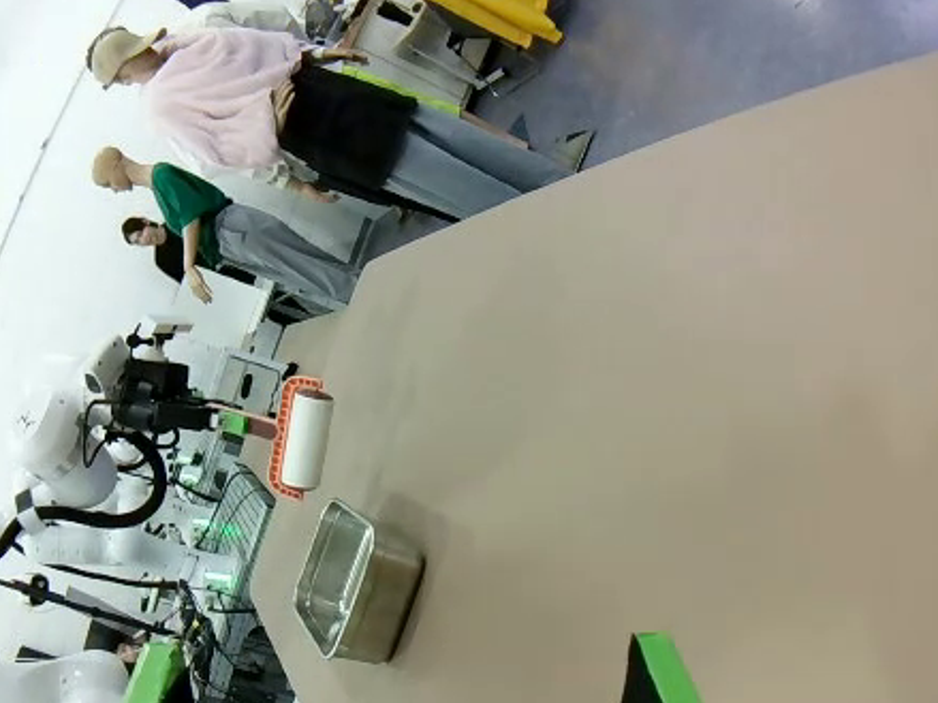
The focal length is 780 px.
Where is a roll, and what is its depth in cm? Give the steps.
Position in the image: (313, 411)
Edge pixels: (298, 487), (314, 390)
Apparent size = sqrt((314 - 298)^2 + (487 - 390)^2) = 98 px
Actual size: about 10.8 cm
Depth = focal length * actual size / apparent size = 780 * 10.8 / 98 = 86.0 cm
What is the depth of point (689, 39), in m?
2.057
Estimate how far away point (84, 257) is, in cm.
447.4
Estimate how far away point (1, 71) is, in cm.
415.8
